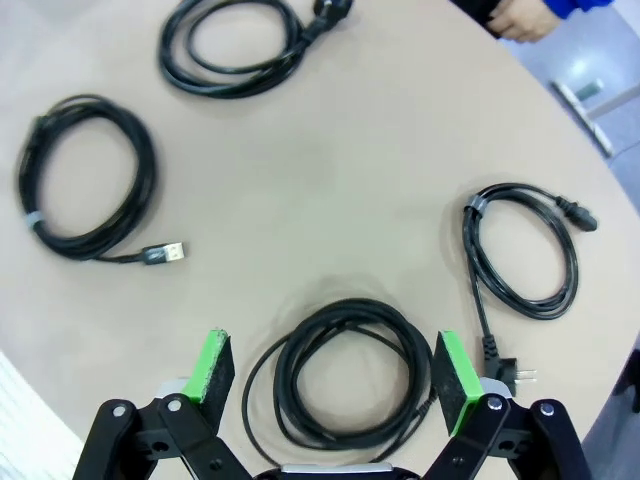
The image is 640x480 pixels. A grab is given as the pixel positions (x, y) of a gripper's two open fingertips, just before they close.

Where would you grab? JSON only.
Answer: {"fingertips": [[104, 133], [128, 96]]}

